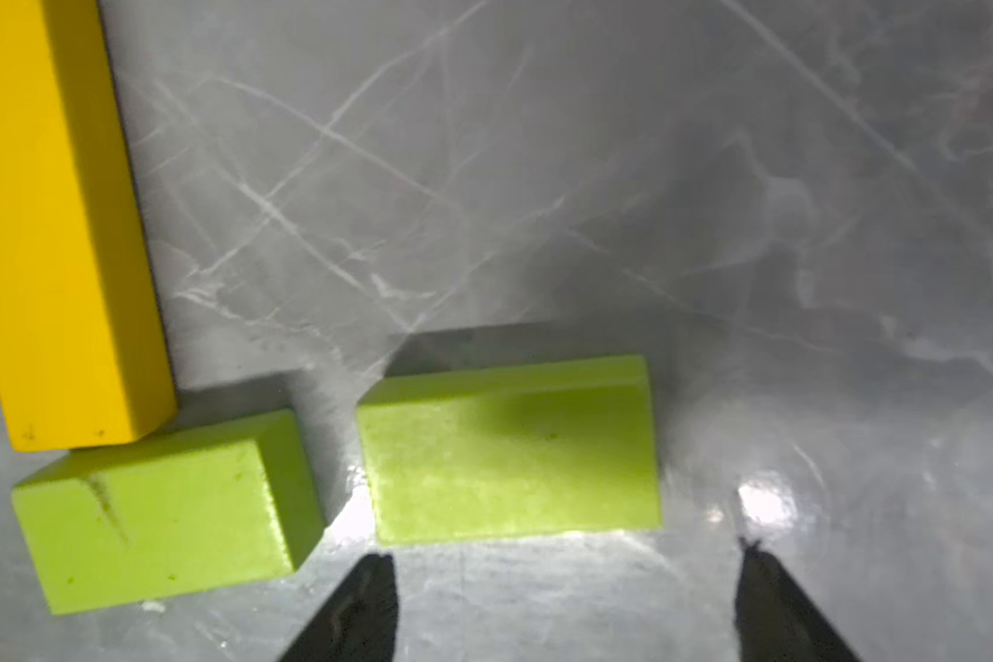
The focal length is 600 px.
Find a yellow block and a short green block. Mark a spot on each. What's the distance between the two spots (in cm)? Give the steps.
Yellow block: pixel (12, 37), depth ≈ 11.8 cm
Short green block: pixel (518, 450), depth ≈ 11.9 cm
Gap across the image ≈ 12.6 cm
Depth gap = 11.9 - 11.8 = 0.1 cm
Straight-line distance = sqrt(gap across the image^2 + depth gap^2) = sqrt(12.6^2 + 0.1^2) = 12.6 cm
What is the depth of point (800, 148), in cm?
12.3
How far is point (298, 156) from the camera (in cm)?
13.2
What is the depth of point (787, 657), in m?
0.072
